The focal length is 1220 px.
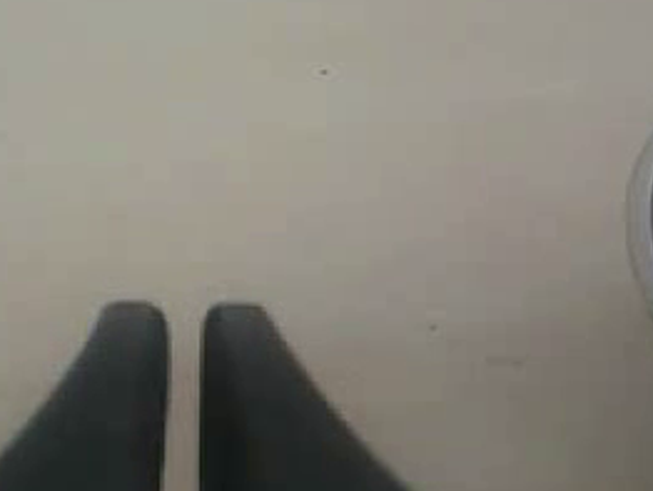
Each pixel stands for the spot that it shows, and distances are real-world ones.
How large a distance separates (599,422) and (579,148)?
0.445 ft

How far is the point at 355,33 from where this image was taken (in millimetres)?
528

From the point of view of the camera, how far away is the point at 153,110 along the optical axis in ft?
1.571

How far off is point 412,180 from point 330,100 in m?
0.060

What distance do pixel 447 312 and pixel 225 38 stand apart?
18.9 cm

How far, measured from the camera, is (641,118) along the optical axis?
18.86 inches

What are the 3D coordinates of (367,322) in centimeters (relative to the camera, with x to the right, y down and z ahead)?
(1.2, 2.4, 38.8)

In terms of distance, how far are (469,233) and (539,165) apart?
4.8cm

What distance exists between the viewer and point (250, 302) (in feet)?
1.292

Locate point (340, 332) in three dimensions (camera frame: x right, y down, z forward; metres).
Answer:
(0.004, 0.026, 0.383)

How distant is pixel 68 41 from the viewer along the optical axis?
0.520 meters

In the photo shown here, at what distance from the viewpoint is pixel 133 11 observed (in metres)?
0.542

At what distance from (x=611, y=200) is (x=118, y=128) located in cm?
18.3

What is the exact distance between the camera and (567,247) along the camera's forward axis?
418mm

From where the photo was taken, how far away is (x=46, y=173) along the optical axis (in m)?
0.445

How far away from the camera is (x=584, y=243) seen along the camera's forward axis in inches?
16.55

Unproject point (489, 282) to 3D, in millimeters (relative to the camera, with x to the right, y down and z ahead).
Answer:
(52, 11, 403)
